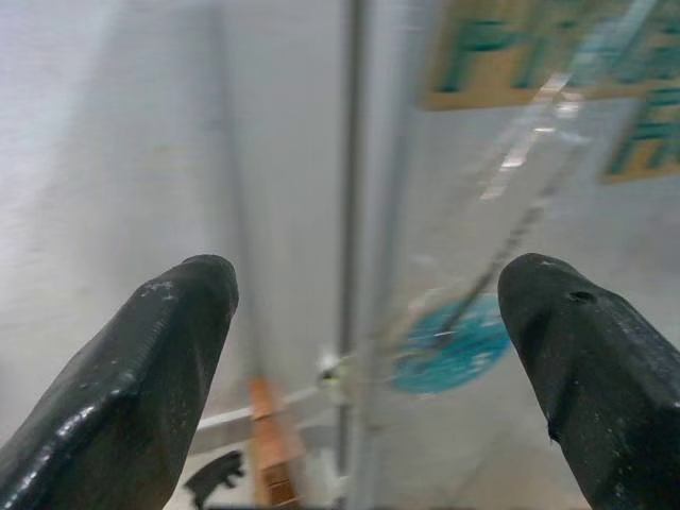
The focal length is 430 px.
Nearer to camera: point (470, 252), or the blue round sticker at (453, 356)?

point (470, 252)

